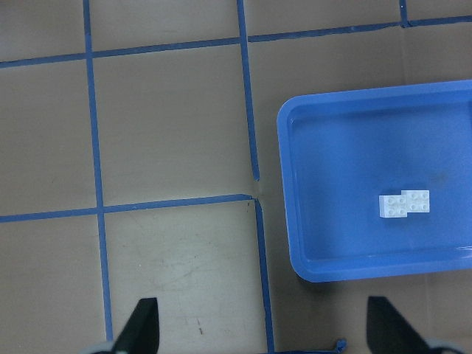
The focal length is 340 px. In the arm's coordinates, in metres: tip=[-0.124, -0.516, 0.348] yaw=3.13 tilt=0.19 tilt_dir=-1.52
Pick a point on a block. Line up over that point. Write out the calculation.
Block: pixel (392, 204)
Going straight down, the gripper lands at: (252, 233)
Offset right in the image ≈ 0.203 m
Offset up in the image ≈ 0.039 m
Image right, in the arm's axes = (cos(yaw), sin(yaw)) = (cos(3.13), sin(3.13)) = (-1.000, 0.012)
Image up, in the arm's axes = (-sin(yaw), cos(yaw)) = (-0.012, -1.000)
Move = offset right · image right + offset up · image up = 0.203 · (-1.000, 0.012) + 0.039 · (-0.012, -1.000) = (-0.203, -0.037) m
Goal = tip + move = (-0.124, -0.516) + (-0.203, -0.037) = (-0.327, -0.553) m
Distance to move = √((-0.203)² + (-0.037)²) = 0.206 m
Lined up before the move (within 0.02 m)? 0.206 ≥ 0.02, so no
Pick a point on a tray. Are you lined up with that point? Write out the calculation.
Tray: pixel (356, 147)
Going straight down, the gripper lands at: (252, 233)
Offset right in the image ≈ 0.161 m
Offset up in the image ≈ 0.127 m
Image right, in the arm's axes = (cos(yaw), sin(yaw)) = (cos(3.13), sin(3.13)) = (-1.000, 0.012)
Image up, in the arm's axes = (-sin(yaw), cos(yaw)) = (-0.012, -1.000)
Move = offset right · image right + offset up · image up = 0.161 · (-1.000, 0.012) + 0.127 · (-0.012, -1.000) = (-0.163, -0.125) m
Goal = tip + move = (-0.124, -0.516) + (-0.163, -0.125) = (-0.287, -0.641) m
Distance to move = √((-0.163)² + (-0.125)²) = 0.205 m
Lined up (within 0.02 m)? 0.205 ≥ 0.02, so no
